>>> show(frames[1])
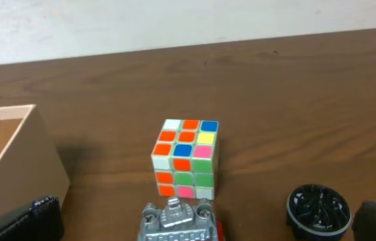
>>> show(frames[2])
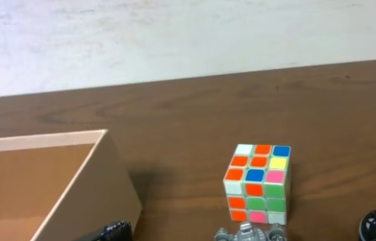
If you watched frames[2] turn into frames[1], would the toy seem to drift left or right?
Left.
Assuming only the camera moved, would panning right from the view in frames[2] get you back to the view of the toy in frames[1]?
Yes.
